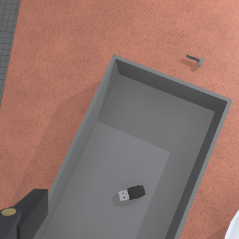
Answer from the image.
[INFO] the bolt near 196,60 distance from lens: 363 mm
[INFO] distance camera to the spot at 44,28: 401 mm
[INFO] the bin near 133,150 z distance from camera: 351 mm
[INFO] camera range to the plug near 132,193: 331 mm
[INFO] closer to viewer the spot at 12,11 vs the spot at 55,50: The spot at 55,50
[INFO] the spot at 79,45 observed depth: 390 mm
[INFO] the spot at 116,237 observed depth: 332 mm
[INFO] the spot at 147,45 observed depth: 381 mm
